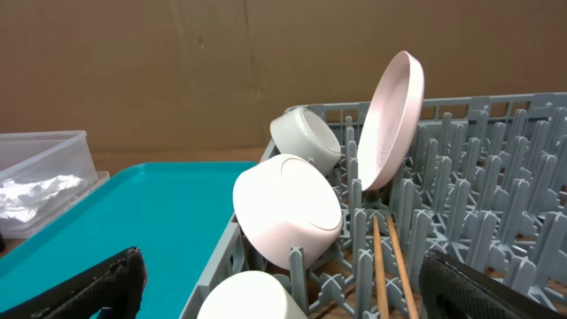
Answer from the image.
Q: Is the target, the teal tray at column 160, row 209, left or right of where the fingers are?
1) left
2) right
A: 1) left
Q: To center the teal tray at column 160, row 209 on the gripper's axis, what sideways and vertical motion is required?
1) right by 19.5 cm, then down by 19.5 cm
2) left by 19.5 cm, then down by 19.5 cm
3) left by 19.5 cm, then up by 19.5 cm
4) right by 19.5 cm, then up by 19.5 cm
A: 2) left by 19.5 cm, then down by 19.5 cm
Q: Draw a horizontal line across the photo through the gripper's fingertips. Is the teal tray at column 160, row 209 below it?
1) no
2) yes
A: 1) no
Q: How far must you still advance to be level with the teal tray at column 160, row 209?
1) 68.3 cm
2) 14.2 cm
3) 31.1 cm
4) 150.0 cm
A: 3) 31.1 cm
